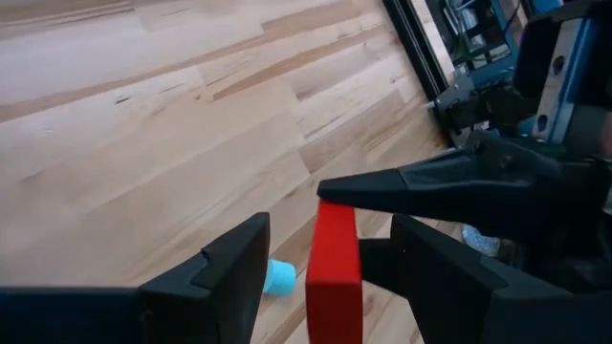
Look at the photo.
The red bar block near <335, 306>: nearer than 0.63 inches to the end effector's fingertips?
No

